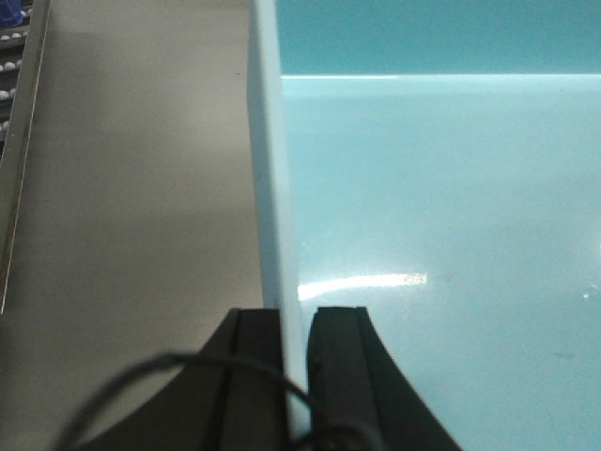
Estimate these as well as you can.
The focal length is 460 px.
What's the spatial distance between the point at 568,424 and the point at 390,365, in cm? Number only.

13.8

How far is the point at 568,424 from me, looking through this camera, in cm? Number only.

17.9

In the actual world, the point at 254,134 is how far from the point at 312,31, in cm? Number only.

7.3

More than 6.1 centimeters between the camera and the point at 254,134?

yes

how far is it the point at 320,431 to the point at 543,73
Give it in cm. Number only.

23.2

